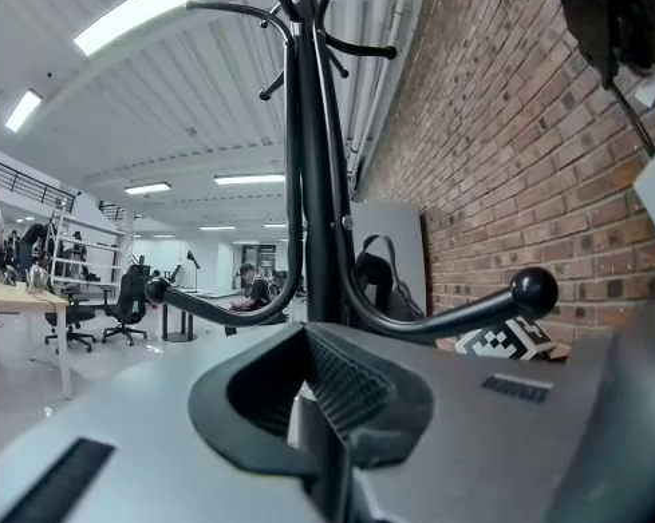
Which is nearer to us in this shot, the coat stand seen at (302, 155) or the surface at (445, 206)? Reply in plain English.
Between the coat stand seen at (302, 155) and the surface at (445, 206), the one more in the foreground is the coat stand seen at (302, 155).
